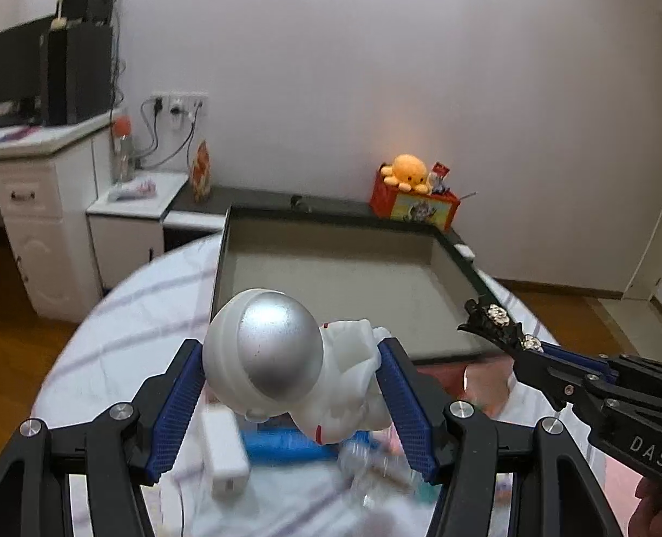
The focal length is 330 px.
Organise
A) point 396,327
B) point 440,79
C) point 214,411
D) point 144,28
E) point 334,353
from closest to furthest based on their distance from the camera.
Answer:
point 334,353 < point 214,411 < point 396,327 < point 144,28 < point 440,79

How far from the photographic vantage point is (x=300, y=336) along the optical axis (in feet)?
0.34

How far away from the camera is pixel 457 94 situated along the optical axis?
1.25 metres

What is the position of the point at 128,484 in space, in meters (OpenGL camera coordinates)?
(-0.037, -0.042, -0.045)

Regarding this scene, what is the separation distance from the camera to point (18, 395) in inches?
27.10

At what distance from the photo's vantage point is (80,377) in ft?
0.67

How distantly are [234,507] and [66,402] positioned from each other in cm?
15.0

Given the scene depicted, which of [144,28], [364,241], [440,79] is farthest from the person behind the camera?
[440,79]

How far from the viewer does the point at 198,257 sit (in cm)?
37.7

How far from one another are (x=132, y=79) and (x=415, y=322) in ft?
4.51

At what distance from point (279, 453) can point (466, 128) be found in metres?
1.52

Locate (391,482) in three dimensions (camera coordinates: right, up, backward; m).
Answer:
(0.047, -0.148, -0.196)

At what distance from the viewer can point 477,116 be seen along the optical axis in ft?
4.31

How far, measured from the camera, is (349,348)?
0.12 meters

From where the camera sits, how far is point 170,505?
0.15 metres

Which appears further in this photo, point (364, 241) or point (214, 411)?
point (364, 241)

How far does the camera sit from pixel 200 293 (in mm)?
326

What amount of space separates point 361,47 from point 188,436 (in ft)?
4.46

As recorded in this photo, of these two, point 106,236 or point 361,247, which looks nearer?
point 361,247

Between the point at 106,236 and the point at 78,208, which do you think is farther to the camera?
the point at 106,236

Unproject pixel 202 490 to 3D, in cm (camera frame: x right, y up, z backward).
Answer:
(-7.7, -14.5, -16.8)

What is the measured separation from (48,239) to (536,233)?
235.8cm

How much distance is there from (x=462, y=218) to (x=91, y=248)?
1.68 meters
